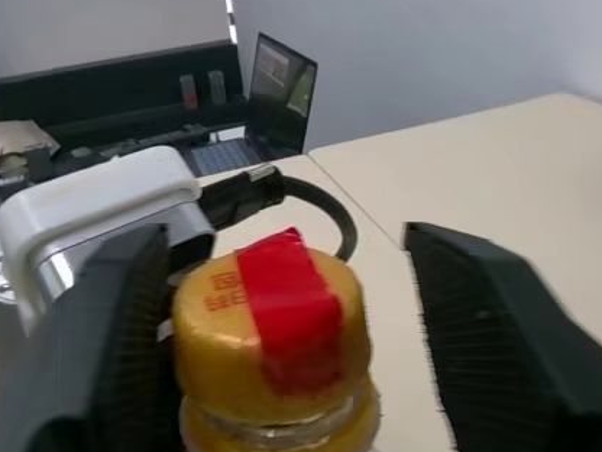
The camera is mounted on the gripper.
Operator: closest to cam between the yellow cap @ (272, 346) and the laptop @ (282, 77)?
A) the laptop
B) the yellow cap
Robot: B
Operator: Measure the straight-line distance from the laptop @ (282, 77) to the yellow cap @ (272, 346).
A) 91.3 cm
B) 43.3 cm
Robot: A
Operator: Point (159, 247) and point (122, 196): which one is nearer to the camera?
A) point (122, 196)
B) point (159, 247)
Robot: B
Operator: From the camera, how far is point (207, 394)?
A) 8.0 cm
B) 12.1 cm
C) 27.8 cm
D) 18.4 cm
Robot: A
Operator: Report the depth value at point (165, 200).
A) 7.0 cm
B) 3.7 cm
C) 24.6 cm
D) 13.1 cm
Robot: D
